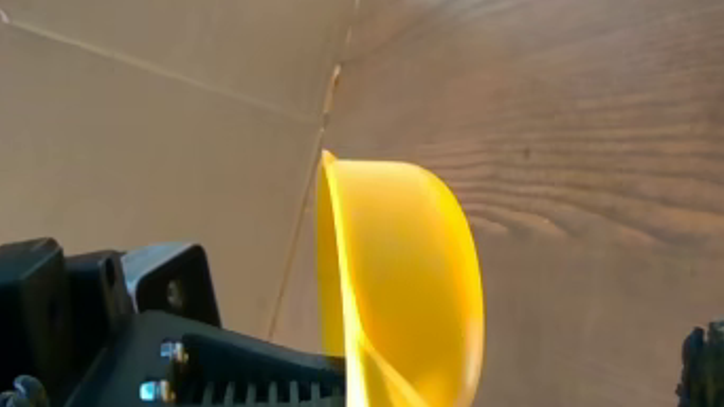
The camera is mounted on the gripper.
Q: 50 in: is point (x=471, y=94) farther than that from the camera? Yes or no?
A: no
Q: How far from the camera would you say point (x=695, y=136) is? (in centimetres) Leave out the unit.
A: 37.6
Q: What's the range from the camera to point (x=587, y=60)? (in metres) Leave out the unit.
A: 0.475
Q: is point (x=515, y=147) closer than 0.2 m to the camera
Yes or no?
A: no
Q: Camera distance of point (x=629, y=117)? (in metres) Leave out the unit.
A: 0.424
